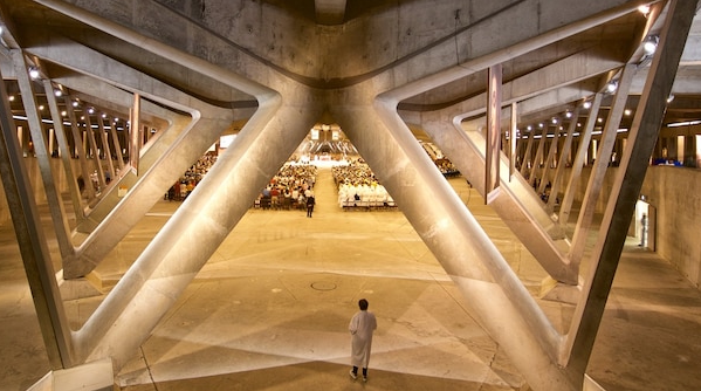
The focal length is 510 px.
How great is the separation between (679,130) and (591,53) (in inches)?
1071

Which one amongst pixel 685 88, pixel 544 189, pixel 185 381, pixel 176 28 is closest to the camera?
pixel 176 28

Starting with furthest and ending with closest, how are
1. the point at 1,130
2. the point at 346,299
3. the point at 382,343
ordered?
the point at 346,299 > the point at 382,343 > the point at 1,130

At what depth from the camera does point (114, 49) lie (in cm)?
1069

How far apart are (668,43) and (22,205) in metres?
6.72

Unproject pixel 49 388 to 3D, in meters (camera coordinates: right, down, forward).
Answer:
(-3.80, 2.40, 6.58)

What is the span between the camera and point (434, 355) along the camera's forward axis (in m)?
9.21

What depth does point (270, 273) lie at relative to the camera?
14.3 m

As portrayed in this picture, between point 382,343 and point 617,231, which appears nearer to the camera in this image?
point 617,231

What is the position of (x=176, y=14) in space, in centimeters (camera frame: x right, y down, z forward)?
(-222, -230, 626)

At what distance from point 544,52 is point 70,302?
1239cm

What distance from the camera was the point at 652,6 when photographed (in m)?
7.34

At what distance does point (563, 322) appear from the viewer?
11.5 meters

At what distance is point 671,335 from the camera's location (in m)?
10.7

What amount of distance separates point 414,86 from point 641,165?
3.05 meters

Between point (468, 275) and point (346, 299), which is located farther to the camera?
point (346, 299)

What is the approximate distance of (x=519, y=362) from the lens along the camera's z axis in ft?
23.0

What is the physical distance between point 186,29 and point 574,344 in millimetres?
6212

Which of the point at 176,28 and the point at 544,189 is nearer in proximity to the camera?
the point at 176,28

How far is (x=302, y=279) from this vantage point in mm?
13748

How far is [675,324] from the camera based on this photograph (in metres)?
11.3

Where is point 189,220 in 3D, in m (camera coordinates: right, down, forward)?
(-2.32, 0.34, 7.30)

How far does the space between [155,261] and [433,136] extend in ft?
30.5
